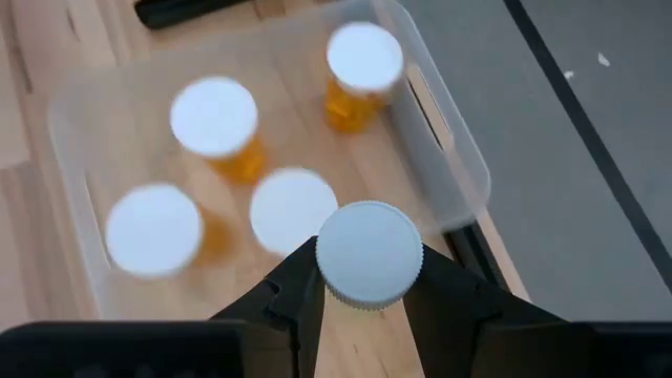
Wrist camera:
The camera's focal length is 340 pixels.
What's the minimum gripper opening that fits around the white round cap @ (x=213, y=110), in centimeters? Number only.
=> 4.5
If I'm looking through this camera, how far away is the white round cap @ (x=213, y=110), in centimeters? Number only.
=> 17.8
